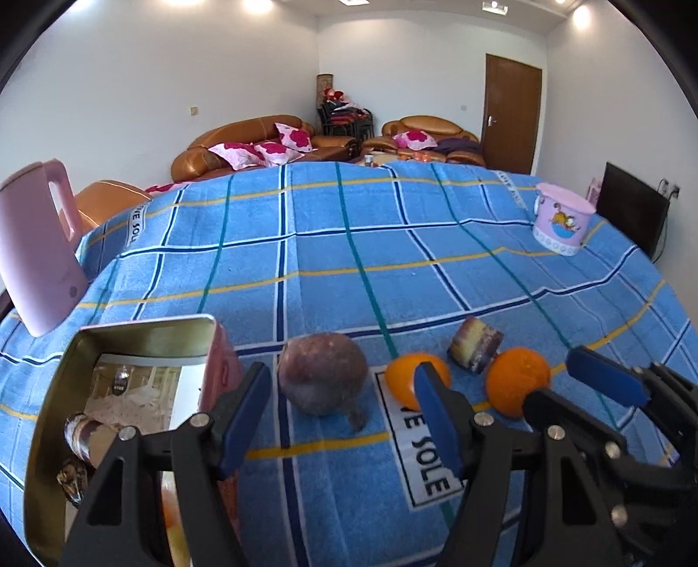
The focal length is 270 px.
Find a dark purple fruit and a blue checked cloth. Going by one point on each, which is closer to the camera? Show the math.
Dark purple fruit: pixel (323, 370), depth ≈ 12.8 cm
Blue checked cloth: pixel (384, 257), depth ≈ 27.5 cm
Compare the depths: 12.8 < 27.5
Closer to the camera: dark purple fruit
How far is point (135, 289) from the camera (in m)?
0.242
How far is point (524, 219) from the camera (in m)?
0.350
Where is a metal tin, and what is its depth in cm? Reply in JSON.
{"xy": [197, 335], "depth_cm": 15.0}
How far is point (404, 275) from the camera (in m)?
0.250
